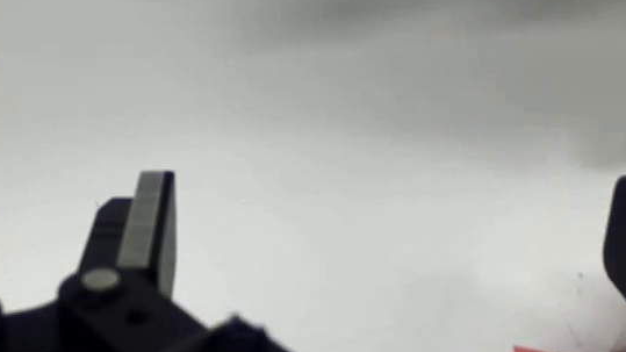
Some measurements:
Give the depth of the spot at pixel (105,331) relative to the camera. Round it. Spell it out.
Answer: ten centimetres
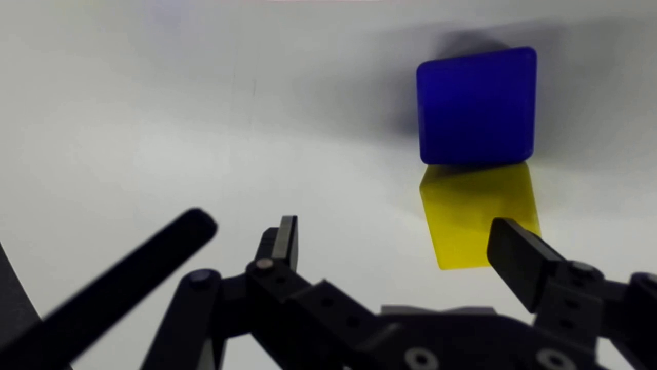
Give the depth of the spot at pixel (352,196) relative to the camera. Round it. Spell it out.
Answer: twenty-five centimetres
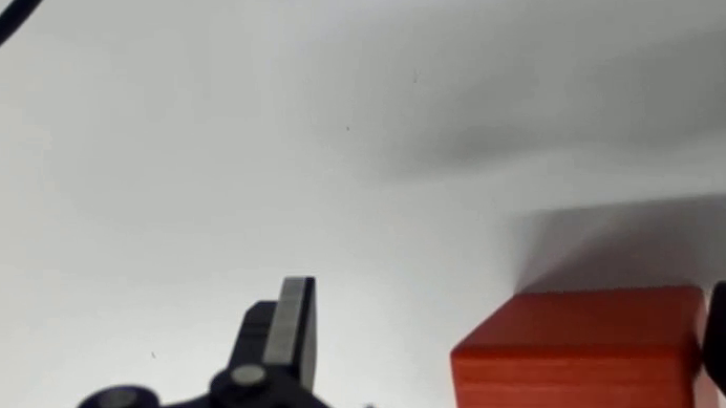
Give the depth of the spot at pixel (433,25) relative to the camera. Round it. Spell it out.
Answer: twenty-one centimetres
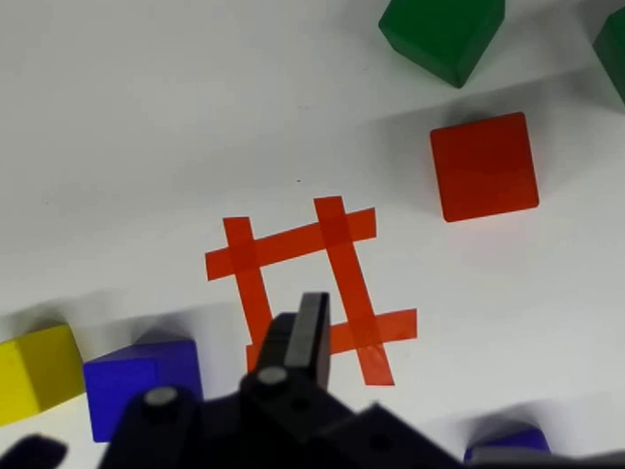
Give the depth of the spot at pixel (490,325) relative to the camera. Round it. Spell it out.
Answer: thirty-six centimetres
